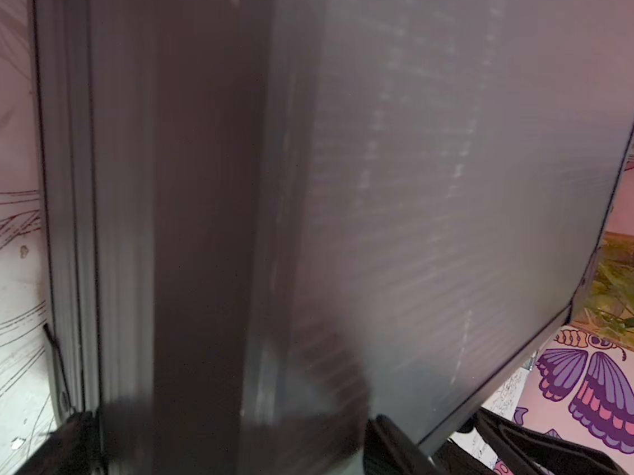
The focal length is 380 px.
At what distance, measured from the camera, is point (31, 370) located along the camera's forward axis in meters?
0.121

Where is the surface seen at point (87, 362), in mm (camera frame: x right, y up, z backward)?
(-54, -28, -81)

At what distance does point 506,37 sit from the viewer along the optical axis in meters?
0.100

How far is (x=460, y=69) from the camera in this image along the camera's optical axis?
8.8 cm

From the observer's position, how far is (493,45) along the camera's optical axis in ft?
0.316

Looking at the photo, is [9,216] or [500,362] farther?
[500,362]

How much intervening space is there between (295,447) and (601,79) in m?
0.186

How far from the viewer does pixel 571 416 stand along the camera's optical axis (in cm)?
79.6

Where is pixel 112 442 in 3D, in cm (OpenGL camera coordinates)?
(-4.3, -4.1, -7.3)

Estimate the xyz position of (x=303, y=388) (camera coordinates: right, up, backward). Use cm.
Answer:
(-0.3, -2.6, -7.3)

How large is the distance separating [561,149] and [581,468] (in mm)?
153

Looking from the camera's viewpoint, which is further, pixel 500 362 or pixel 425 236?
pixel 500 362

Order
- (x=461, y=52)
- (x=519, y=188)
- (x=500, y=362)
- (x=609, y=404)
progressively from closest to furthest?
(x=461, y=52)
(x=519, y=188)
(x=500, y=362)
(x=609, y=404)

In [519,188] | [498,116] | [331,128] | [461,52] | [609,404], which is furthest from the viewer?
[609,404]

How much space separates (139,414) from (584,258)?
0.285m

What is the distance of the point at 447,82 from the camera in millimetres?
85

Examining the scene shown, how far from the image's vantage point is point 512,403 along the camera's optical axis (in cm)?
74.2

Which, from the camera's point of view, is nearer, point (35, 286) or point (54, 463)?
point (54, 463)

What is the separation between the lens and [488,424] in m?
0.205

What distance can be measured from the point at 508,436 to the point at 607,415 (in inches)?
27.86

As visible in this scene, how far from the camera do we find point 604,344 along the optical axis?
2.616ft

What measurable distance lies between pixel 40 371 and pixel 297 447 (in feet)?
0.357

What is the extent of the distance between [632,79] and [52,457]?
0.933 ft
